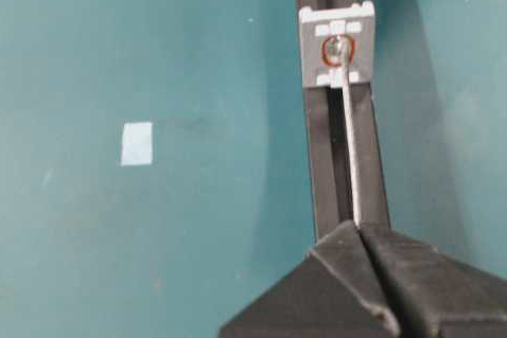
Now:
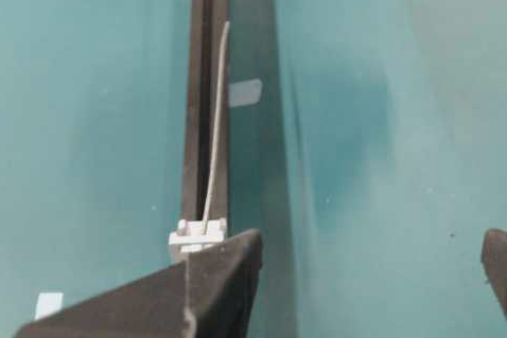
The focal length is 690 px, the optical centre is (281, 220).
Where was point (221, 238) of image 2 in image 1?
[370, 13]
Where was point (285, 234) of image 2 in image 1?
[418, 43]
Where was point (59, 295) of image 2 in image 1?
[148, 125]
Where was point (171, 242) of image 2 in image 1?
[303, 20]
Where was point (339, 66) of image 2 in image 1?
out of view
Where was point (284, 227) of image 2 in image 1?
[415, 34]
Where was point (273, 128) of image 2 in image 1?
out of view
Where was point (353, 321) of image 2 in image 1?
out of view
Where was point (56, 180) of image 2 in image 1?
out of view
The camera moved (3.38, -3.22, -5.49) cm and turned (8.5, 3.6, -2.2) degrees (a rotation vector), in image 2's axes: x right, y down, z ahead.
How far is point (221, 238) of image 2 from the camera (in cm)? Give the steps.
In image 1: (370, 13)
Lens distortion: small
Corrected for the turn = (370, 13) rotated by (-8.5, -3.6, 2.2) degrees = (330, 124)
Disparity in y = 124 - 238 = -114 px
Pixels from centre = 124 - 220 = -96 px
Depth = (focal length · move down - pixels from centre · move ahead) / disparity = (690 · (-3.22) - (-96) · (-5.49)) / (-114) = (-2221.8 - 527.04) / (-114) = -2748.84 / (-114) = 24.1 cm
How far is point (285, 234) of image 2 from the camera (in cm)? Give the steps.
In image 1: (418, 43)
Lens distortion: small
Corrected for the turn = (418, 43) rotated by (-8.5, -3.6, 2.2) degrees = (375, 154)
Disparity in x = 375 - 285 = 90 px
Pixels from centre = 375 - 281 = 94 px
Depth = (focal length · move right - pixels from centre · move ahead) / disparity = (690 · 3.38 - 94 · (-5.49)) / 90 = (2332.2 - (-516.06)) / 90 = 2848.26 / 90 = 31.6 cm
